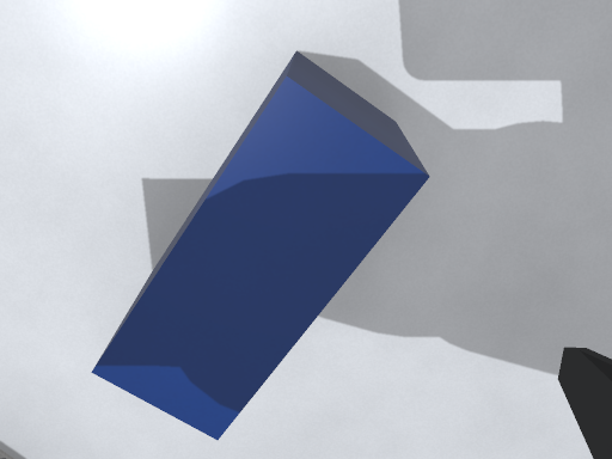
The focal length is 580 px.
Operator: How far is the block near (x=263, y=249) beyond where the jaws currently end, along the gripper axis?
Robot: 29 mm
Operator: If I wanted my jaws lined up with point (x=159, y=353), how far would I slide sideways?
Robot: Left: 24 mm
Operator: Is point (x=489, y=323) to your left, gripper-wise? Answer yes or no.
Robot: No
